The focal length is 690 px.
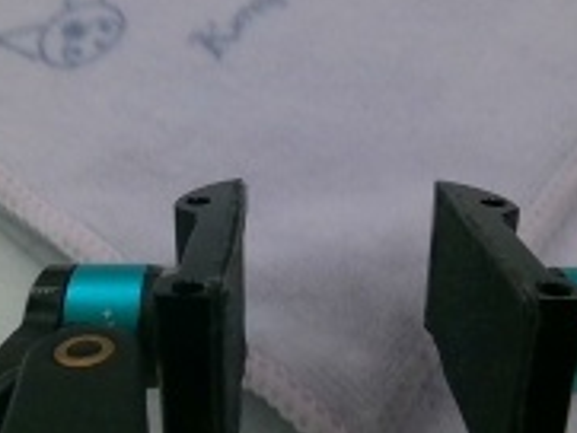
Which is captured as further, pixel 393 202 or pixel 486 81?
pixel 486 81

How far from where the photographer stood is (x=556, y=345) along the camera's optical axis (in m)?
0.07

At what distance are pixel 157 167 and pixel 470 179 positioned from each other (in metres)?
0.06

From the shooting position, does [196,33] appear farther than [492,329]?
Yes

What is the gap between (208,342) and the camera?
72 mm

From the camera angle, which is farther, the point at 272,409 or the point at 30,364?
the point at 272,409

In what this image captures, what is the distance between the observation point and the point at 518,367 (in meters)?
0.07

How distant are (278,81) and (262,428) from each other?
0.262 feet

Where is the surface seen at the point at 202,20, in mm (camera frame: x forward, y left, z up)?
(169, 21, 48)

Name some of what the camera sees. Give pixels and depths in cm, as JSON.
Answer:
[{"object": "stitched hem", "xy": [291, 390], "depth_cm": 11.7}]

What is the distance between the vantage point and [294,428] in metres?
0.12

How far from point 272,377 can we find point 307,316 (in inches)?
0.53

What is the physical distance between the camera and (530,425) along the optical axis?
0.243ft

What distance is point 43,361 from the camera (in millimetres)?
68

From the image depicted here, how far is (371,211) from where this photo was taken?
12.9 centimetres

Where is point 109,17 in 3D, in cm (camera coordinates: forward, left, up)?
(16.8, 4.4, 4.9)

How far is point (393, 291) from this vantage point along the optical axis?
113mm

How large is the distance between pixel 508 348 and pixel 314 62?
10.2cm
